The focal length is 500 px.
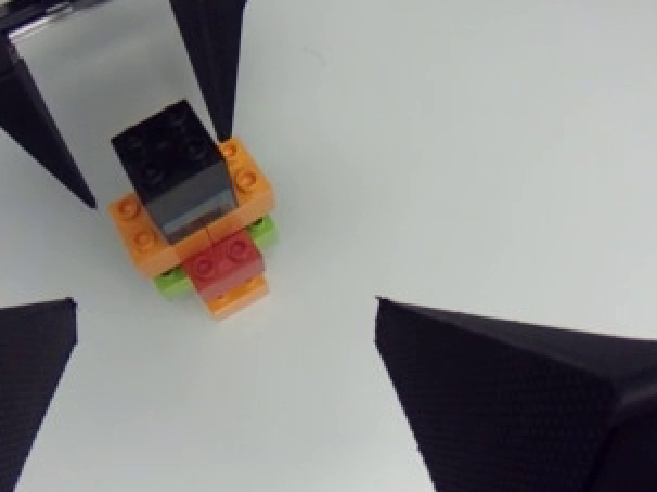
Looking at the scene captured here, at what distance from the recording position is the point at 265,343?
252 millimetres

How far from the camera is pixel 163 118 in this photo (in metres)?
0.16

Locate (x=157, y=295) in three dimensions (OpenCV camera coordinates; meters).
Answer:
(-0.092, 0.029, 0.257)

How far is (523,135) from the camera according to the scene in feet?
1.00

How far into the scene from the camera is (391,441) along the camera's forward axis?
0.24m

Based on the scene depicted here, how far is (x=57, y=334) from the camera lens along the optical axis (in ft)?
0.30

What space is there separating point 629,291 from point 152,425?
0.29 m

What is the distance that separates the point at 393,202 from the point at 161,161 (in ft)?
0.52

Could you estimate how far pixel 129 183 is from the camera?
0.918ft

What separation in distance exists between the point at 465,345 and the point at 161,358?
20.1 cm

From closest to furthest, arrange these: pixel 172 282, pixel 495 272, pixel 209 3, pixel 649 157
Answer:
pixel 209 3, pixel 172 282, pixel 495 272, pixel 649 157

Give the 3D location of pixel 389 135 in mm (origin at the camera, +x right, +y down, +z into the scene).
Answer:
(39, -67, 299)

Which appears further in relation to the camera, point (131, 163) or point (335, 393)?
point (335, 393)

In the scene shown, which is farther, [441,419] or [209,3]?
[209,3]

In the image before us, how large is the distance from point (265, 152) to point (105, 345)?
14.6 cm

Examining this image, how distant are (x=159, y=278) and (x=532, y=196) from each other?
0.22m

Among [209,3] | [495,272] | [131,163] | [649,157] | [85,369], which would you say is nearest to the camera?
[131,163]

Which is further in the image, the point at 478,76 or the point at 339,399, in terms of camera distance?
the point at 478,76

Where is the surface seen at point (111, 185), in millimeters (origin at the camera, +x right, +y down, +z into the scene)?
(-131, -36, 278)

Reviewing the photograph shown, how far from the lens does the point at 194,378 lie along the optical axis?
24.3 centimetres

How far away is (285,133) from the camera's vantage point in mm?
297

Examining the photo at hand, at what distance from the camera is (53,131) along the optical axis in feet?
0.58

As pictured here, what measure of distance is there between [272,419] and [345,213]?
119 mm
